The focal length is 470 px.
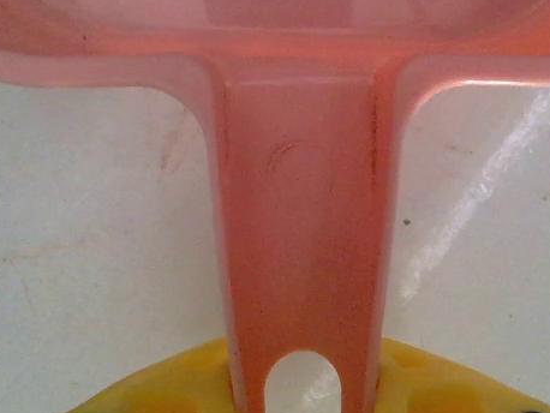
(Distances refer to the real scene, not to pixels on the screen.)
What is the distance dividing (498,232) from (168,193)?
7.1 centimetres

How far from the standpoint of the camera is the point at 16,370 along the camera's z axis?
0.357 ft

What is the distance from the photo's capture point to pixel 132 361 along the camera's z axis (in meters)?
0.108

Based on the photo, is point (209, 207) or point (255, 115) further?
point (209, 207)

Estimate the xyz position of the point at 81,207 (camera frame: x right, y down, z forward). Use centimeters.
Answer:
(-4.0, 0.0, 9.9)

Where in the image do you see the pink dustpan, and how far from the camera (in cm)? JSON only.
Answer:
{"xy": [299, 249], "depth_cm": 7.2}

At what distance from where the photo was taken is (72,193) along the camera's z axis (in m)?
0.098

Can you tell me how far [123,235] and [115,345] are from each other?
26mm

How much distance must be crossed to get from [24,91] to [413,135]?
7.8 cm

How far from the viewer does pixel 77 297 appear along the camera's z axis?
10.4cm

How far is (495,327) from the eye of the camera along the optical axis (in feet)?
0.349

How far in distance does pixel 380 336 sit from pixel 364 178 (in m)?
0.026

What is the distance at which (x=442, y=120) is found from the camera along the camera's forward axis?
0.094 m

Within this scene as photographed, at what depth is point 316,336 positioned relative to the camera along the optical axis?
76 mm

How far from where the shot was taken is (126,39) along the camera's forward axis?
0.091m

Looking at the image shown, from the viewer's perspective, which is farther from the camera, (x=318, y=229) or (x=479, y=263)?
(x=479, y=263)

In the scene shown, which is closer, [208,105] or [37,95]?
[208,105]

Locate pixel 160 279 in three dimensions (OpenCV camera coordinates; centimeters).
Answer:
(-2.4, 1.6, 10.3)
